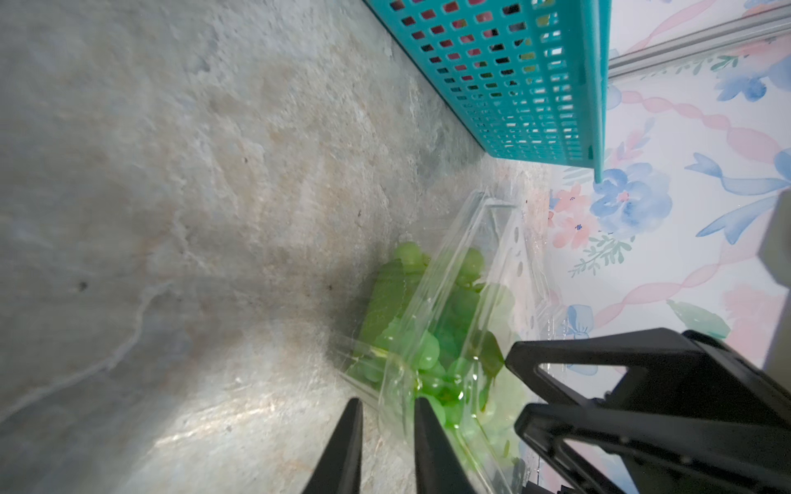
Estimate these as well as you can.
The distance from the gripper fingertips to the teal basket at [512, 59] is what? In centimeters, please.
Approx. 18.1 centimeters

